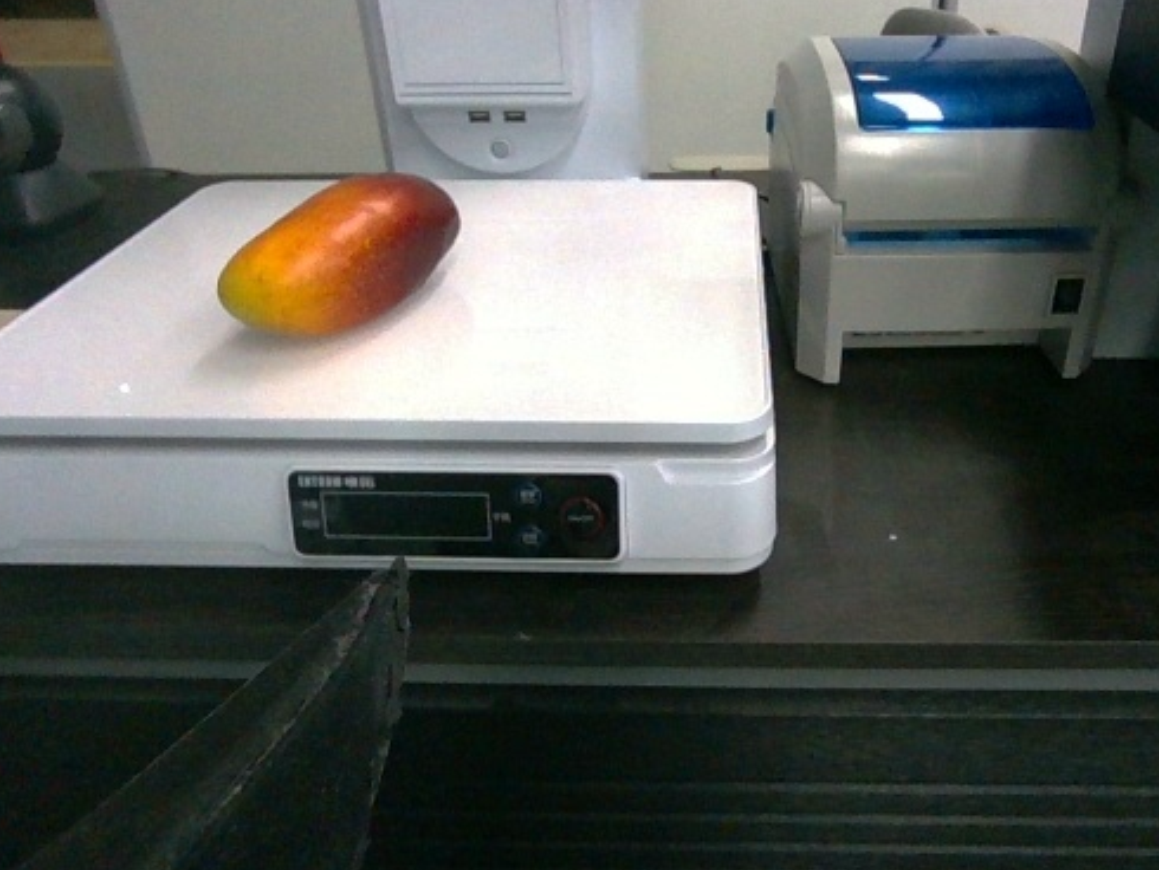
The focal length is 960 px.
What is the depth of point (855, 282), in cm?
53.0
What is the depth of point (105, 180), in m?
0.897
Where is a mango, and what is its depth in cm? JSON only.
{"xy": [341, 254], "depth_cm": 40.7}
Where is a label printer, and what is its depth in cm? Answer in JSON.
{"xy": [966, 197], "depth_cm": 50.5}
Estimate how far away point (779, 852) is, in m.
0.439
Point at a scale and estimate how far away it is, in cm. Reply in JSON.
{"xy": [611, 313], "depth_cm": 45.1}
